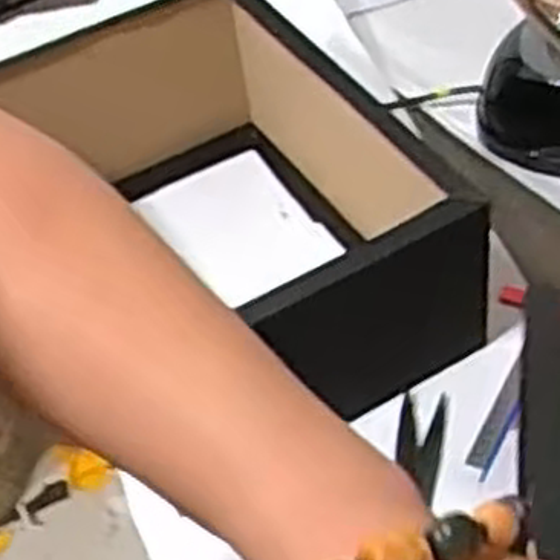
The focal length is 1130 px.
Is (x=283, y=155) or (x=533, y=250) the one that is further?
(x=283, y=155)

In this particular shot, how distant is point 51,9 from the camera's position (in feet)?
4.365

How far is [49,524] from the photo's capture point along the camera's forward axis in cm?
168.4

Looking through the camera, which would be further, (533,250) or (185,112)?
(185,112)

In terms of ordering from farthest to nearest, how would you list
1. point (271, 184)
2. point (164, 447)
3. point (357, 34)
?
1. point (357, 34)
2. point (271, 184)
3. point (164, 447)

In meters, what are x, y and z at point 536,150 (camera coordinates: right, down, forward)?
(0.224, -0.113, 0.980)

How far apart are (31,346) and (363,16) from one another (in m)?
0.912

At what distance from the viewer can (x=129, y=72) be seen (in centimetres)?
102.4

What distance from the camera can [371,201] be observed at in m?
1.032

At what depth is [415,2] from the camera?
1196mm

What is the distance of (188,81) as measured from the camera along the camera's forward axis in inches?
40.34

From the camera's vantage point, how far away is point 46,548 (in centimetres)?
167.3

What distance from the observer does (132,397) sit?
323mm

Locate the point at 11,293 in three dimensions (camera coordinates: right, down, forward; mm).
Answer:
(-79, 4, 342)

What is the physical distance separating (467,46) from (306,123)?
0.265 m

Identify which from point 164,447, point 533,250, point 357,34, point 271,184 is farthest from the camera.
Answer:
point 357,34

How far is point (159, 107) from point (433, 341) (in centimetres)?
37.5

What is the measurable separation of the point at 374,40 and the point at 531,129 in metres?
0.282

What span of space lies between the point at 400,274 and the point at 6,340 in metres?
0.445

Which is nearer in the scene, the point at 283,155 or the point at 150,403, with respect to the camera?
the point at 150,403

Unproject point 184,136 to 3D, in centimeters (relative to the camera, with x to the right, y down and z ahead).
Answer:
(-8.8, -13.3, 107.1)

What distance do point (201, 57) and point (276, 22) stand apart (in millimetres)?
90

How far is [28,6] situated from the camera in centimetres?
134.6
